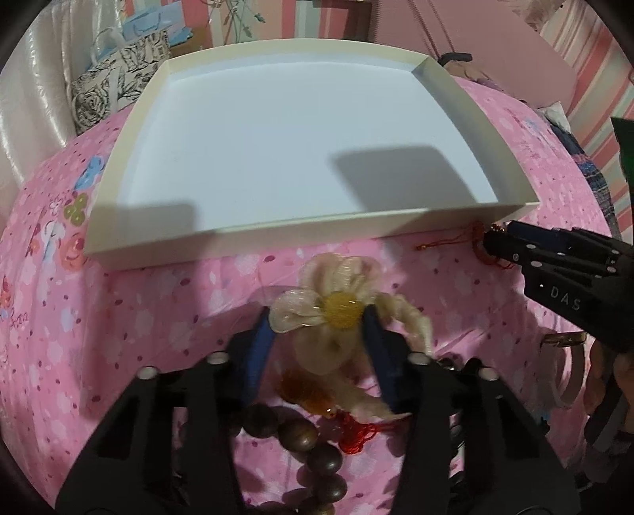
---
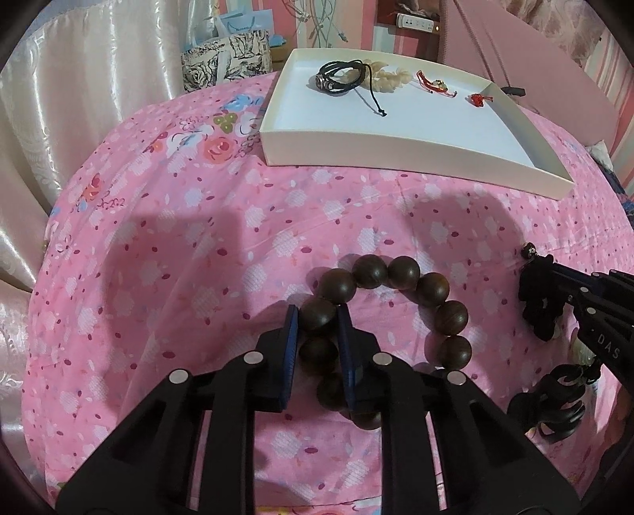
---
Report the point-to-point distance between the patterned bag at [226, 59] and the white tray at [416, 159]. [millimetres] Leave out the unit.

476

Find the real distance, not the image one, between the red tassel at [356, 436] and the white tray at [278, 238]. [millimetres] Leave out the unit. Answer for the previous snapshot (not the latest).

108

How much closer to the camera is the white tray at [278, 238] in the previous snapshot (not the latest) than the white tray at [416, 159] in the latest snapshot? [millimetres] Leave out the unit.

43

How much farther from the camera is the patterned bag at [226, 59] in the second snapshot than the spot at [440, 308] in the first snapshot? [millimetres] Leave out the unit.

240

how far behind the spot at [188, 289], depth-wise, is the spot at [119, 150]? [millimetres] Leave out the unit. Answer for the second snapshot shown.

83

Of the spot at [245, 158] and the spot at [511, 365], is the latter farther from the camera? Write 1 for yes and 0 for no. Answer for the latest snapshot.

0

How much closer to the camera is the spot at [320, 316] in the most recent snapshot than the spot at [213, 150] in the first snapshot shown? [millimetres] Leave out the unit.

51

